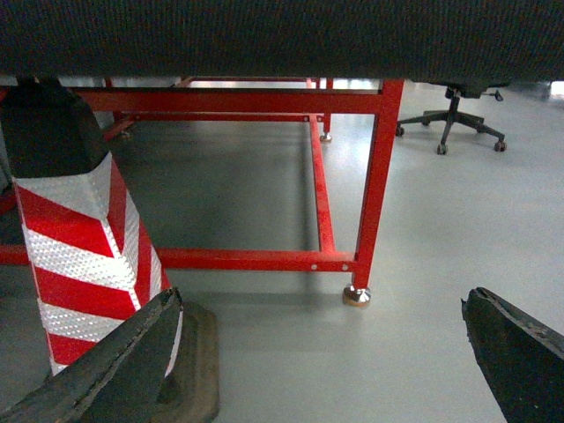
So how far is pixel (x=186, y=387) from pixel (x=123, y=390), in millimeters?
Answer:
Roughly 744 millimeters in a straight line.
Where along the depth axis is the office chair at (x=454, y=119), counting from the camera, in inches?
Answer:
Looks like 81.2 inches.
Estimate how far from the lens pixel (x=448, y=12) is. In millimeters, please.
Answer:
It's about 104 millimeters away.
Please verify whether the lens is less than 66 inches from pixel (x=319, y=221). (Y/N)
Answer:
Y.
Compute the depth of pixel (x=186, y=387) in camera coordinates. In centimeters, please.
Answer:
It's 72.3 centimeters away.
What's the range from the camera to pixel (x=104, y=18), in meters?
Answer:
Depth: 0.109 meters.
